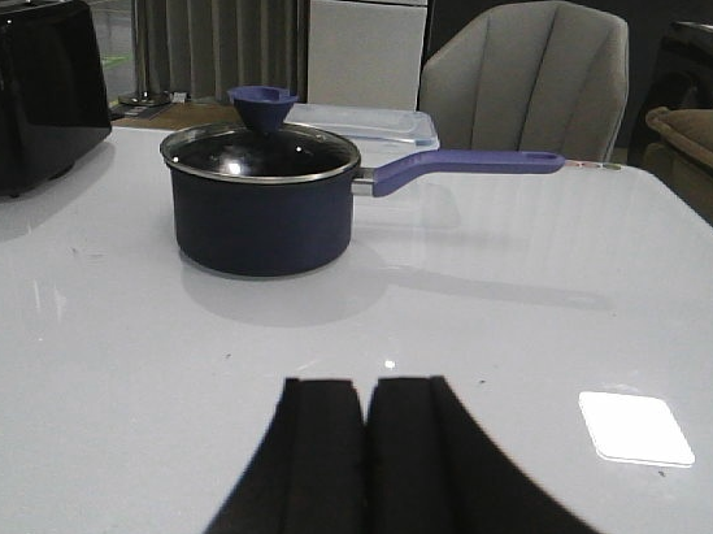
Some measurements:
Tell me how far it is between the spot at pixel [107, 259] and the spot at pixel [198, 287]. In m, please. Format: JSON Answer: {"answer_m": 0.095}
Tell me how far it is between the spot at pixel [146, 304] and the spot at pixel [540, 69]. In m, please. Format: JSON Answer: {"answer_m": 1.238}
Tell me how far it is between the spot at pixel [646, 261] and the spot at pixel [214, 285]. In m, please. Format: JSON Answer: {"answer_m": 0.407}
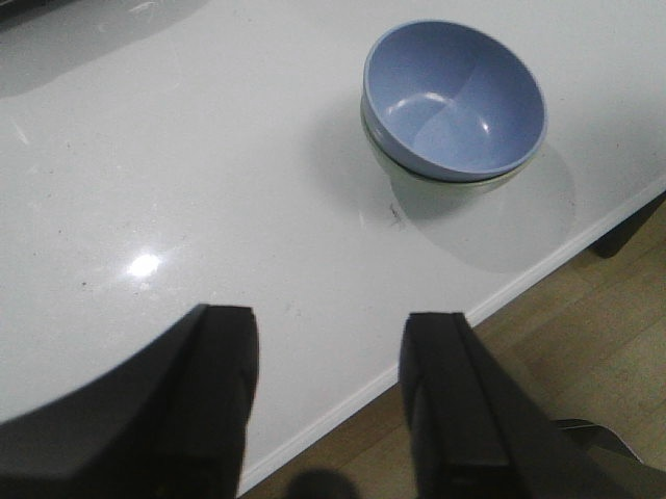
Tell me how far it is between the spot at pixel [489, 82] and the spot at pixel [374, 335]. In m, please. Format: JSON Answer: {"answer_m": 0.215}
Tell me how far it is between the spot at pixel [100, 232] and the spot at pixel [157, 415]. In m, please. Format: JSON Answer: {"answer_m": 0.348}
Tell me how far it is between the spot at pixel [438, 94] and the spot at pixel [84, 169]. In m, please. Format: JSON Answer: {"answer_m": 0.294}
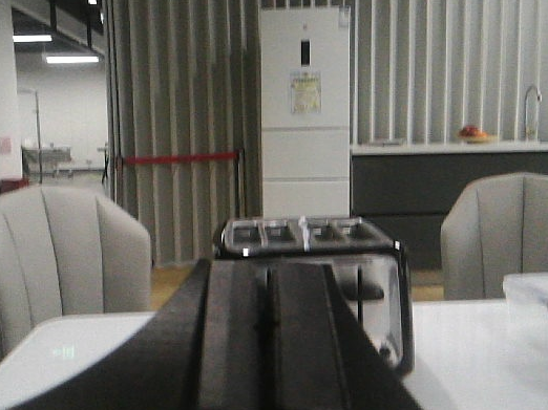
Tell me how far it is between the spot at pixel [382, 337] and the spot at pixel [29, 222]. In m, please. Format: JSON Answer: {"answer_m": 1.147}
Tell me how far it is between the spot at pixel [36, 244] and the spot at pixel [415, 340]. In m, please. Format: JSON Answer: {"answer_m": 1.103}
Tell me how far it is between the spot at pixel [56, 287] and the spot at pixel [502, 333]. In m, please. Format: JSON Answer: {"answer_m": 1.190}
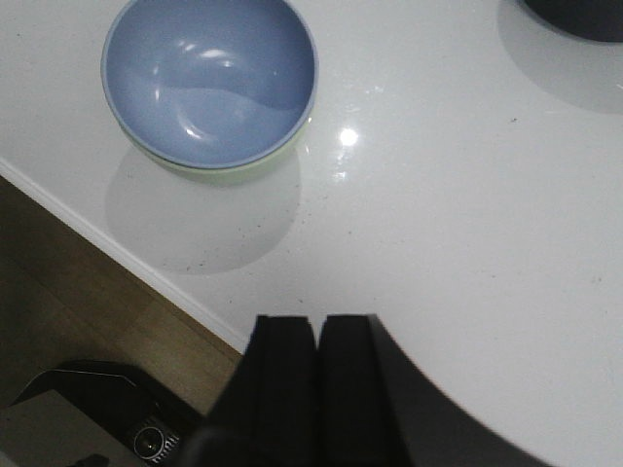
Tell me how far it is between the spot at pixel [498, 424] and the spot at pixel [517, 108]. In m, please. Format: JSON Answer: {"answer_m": 0.245}
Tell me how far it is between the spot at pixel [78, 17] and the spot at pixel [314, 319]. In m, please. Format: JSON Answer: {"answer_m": 0.324}
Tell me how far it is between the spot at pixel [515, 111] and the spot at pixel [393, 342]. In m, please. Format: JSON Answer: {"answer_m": 0.351}
